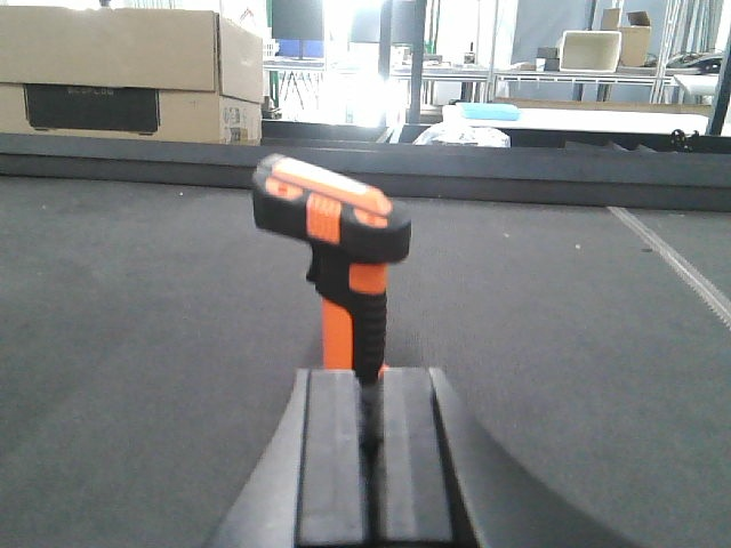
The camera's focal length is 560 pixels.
Input: How far from the camera would you say point (529, 486) is?
a. 14 inches
b. 7 inches
c. 3 inches
Output: c
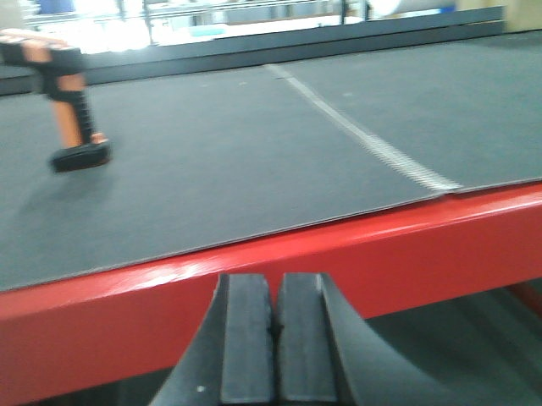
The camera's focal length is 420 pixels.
Input: How far from the camera would you say point (19, 183) is?
a. 23 inches
b. 196 inches
c. 96 inches
d. 47 inches
Output: a
